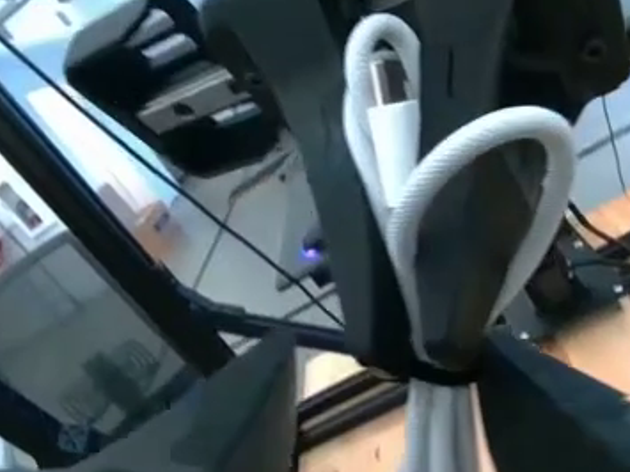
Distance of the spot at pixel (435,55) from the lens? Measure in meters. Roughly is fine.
0.10 m
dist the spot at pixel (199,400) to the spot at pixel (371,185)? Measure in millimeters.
48 mm
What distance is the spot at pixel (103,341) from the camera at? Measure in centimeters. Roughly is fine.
183 cm
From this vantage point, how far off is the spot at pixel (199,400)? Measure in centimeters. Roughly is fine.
8 cm
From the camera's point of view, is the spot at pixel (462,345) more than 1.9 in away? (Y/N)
Y
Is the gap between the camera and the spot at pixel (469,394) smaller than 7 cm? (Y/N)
N
